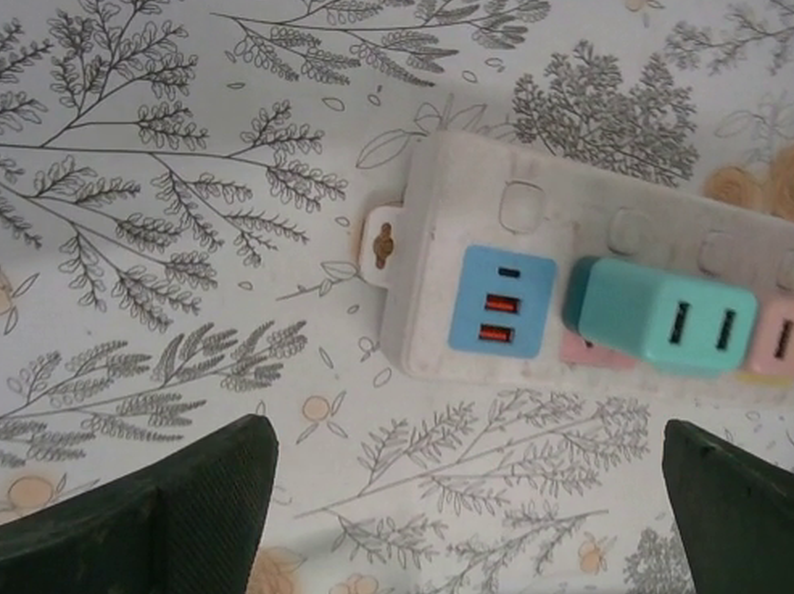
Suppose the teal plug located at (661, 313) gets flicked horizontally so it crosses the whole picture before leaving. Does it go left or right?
left
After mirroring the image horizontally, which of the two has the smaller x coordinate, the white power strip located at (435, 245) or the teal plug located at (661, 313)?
the teal plug
